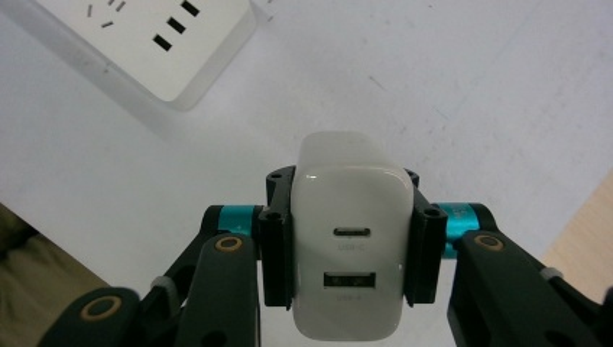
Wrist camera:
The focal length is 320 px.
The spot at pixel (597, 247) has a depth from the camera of 235 mm.
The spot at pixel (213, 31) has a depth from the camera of 195 mm.
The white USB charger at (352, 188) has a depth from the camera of 76 mm.
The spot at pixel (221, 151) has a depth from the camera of 225 mm.
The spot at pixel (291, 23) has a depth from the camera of 225 mm.
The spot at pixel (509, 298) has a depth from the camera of 54 mm.
